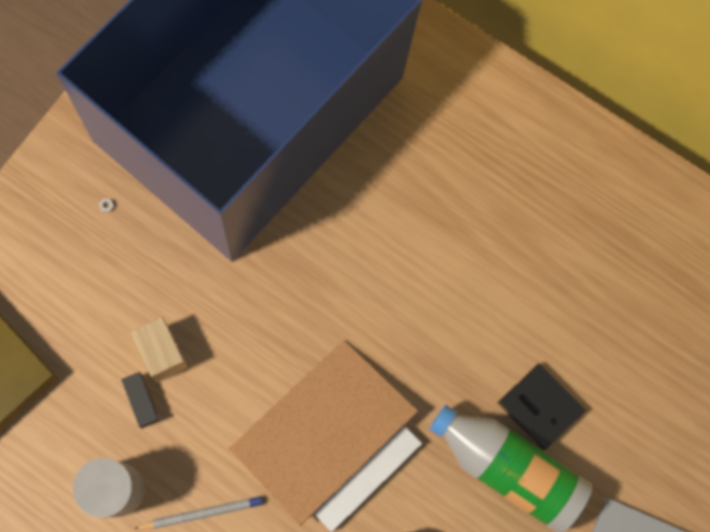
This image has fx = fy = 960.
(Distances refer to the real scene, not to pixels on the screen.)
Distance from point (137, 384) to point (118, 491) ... 0.12 metres
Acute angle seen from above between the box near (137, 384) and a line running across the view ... 67°
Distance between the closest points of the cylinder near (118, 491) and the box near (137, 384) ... 0.04 metres
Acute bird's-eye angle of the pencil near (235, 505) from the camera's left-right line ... 13°
